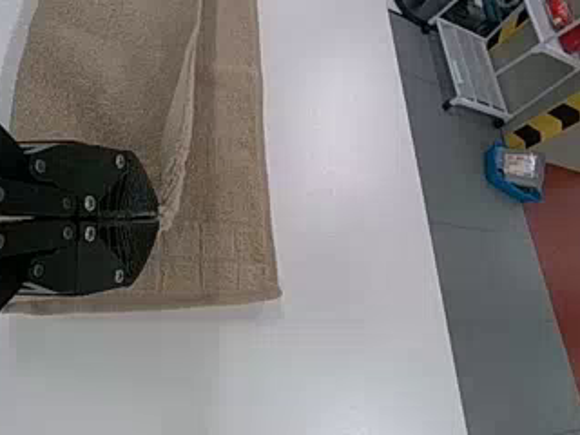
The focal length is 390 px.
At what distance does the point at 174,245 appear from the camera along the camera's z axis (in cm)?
29.8

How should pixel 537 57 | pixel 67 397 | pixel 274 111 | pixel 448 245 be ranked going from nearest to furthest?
pixel 67 397, pixel 274 111, pixel 448 245, pixel 537 57

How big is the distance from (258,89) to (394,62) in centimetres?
21.7

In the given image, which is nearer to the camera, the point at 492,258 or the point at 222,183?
the point at 222,183

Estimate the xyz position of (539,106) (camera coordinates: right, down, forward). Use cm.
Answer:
(124.3, -55.6, 194.2)

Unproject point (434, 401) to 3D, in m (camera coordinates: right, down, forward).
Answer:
(0.128, 0.163, 0.348)

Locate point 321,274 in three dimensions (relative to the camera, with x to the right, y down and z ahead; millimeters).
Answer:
(28, 50, 345)

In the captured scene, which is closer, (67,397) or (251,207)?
(67,397)

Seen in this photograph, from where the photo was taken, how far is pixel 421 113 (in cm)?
187.5

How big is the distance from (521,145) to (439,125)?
53.1cm

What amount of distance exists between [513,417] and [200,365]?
1633 millimetres

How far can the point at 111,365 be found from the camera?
252 mm

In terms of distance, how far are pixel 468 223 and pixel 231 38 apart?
63.66 inches

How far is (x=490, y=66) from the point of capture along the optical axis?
7.108ft

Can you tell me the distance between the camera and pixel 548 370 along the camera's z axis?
1649 mm

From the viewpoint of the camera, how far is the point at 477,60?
212.7 cm

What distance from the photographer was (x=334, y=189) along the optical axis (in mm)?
384

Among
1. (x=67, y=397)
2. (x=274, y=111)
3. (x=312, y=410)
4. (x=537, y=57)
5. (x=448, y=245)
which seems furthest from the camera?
(x=537, y=57)

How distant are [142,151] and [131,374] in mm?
160

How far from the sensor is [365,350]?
33.6cm

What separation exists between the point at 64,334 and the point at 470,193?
1.875 metres

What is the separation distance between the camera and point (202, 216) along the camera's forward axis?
31.5 centimetres
